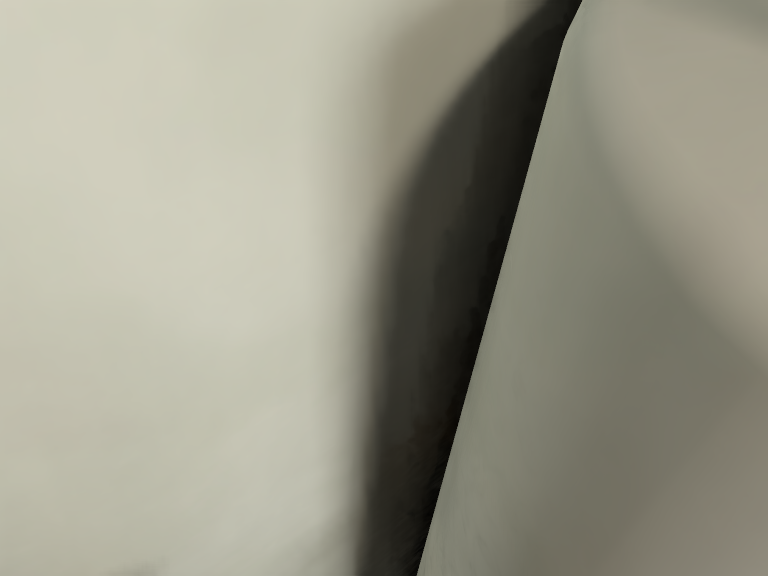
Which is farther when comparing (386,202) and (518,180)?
(518,180)

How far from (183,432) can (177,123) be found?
27.7 cm

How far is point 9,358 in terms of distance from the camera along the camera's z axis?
0.387 m

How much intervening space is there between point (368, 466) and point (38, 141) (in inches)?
23.57

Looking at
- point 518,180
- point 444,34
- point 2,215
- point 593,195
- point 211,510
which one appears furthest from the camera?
point 211,510

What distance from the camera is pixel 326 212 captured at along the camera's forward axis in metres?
0.469

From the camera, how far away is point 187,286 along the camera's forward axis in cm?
43.5

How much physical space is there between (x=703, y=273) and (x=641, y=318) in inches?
1.60

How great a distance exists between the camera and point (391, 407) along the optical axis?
2.465 ft

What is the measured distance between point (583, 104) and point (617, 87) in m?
0.017

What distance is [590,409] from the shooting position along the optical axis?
34.6 centimetres

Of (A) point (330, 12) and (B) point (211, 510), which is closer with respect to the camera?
(A) point (330, 12)

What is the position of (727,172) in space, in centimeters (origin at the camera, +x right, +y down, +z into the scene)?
(13.2, -4.5, 26.7)

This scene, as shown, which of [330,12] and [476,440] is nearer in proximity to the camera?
[330,12]

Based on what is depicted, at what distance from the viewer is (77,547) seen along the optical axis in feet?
1.826

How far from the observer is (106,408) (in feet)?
1.526

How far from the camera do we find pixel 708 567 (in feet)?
1.034

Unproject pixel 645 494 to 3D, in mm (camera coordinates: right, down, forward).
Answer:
(124, 98, 328)

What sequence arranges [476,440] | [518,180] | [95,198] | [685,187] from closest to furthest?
[685,187] < [95,198] < [476,440] < [518,180]

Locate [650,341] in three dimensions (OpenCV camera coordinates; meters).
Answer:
(0.111, 0.022, 0.288)

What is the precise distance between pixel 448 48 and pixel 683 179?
212 mm

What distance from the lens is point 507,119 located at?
526mm

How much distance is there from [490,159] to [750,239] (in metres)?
0.315
